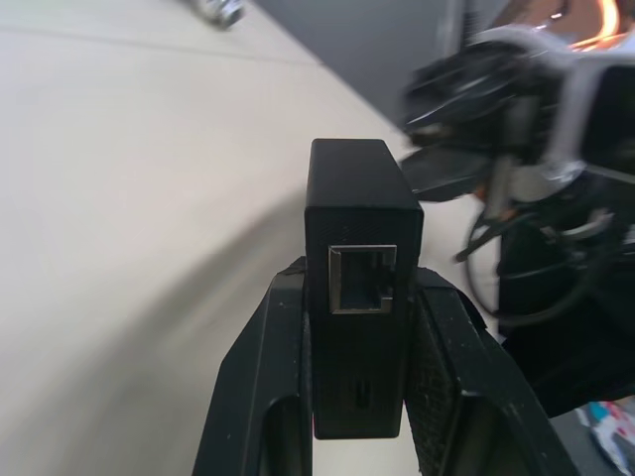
Q1. Estimate the true distance between the small black box seen at (357, 213) and point (318, 372). A rough figure will do. Reply in plain English.
A1. Somewhere around 0.03 m.

Q2. Estimate the true distance between point (302, 440) and point (88, 447). A rough figure will do. Reply in plain English.
A2. Somewhere around 0.09 m.

Q3. Estimate the true distance between point (127, 339) and point (591, 157). A rough figure will do. Reply in plain English.
A3. Somewhere around 0.20 m.

Q4. Estimate the true distance between point (117, 292) and point (571, 139). A rough figure will do. Reply in plain English.
A4. Somewhere around 0.20 m.

Q5. Point (88, 447) and the small black box seen at (357, 213): which is further from the camera? Reply in plain English.
A5. That's point (88, 447).

Q6. Point (302, 440) or point (591, 157), which one's closer? Reply in plain English.
A6. Point (302, 440), by the look of it.

Q7. By how much does the camera's distance to point (127, 339) exceed its distance to point (318, 372)? A rough figure will do. Reply in plain English.
A7. Depth difference is 0.07 m.

Q8. distance from camera to point (571, 139)? A rough figure will do. Reply in plain English.
A8. I'd estimate 0.16 m.

